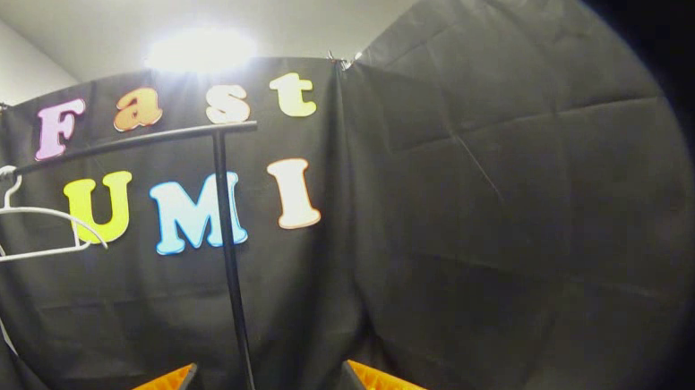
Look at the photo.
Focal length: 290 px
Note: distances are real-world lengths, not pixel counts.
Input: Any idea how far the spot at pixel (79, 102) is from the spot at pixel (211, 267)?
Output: Around 1089 millimetres, point to point.
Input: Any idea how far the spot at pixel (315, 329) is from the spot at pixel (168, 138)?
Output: I get 1060 millimetres.
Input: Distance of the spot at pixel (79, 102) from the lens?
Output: Roughly 818 millimetres from the viewpoint.
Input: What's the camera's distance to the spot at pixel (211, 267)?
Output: Roughly 943 millimetres.
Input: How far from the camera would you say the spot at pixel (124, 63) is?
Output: 2050 millimetres, roughly.
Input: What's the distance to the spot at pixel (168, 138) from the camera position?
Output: Roughly 355 millimetres.
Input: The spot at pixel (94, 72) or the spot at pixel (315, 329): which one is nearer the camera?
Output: The nearer one is the spot at pixel (315, 329).
